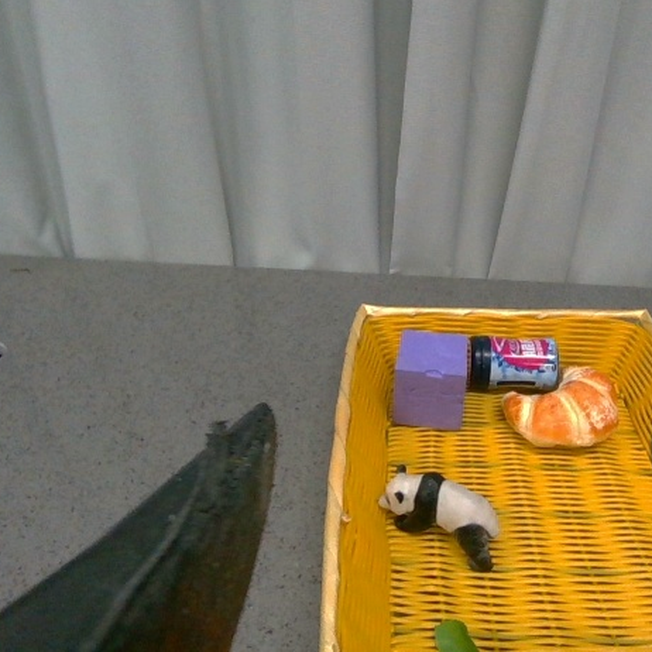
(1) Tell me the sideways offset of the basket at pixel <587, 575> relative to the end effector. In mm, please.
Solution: Right: 109 mm
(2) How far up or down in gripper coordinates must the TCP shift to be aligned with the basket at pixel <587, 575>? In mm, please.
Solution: Down: 262 mm
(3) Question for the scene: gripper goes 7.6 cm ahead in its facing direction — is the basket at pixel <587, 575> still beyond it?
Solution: Yep
